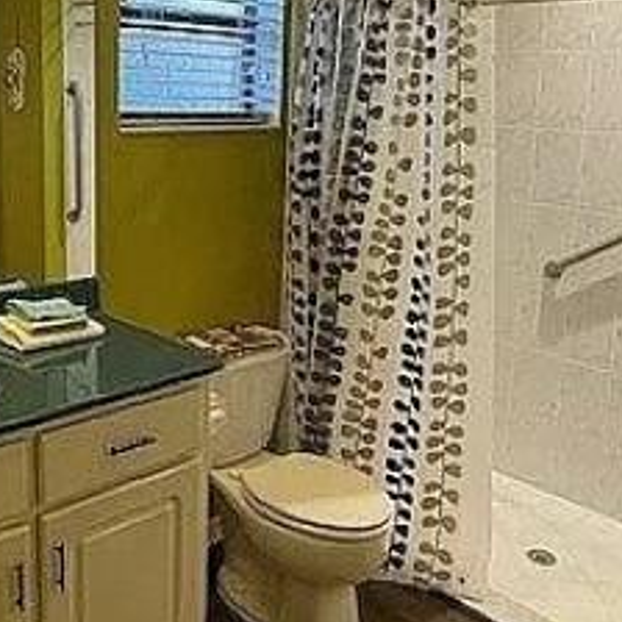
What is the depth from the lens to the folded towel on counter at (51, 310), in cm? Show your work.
Edges: (4, 310), (86, 310)
True size across the line of sight ~ 19.7 cm
Apparent size = 86 - 4 = 82 px
Focal length ~ 850 px
Depth = focal length * true size / apparent size = 850 * 19.7 / 82 = 204.2 cm
